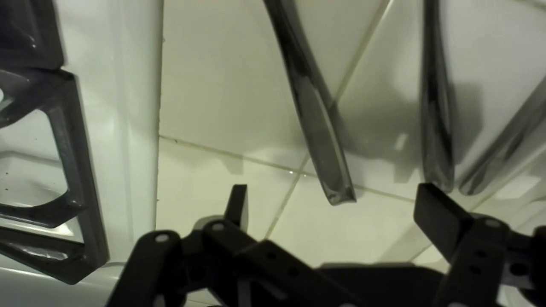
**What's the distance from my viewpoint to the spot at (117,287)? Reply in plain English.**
The depth of the spot at (117,287) is 0.085 m.

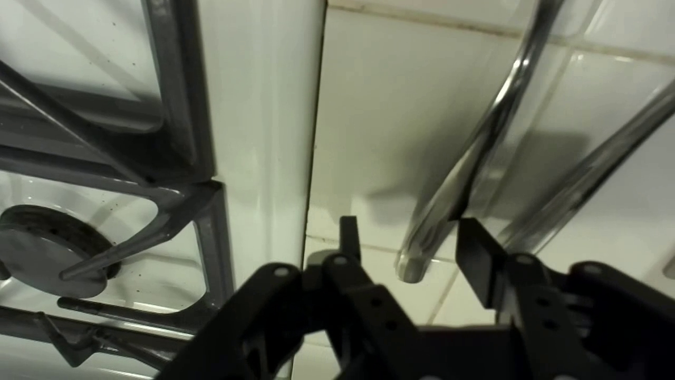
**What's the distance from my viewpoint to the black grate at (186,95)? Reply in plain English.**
The depth of the black grate at (186,95) is 0.156 m.

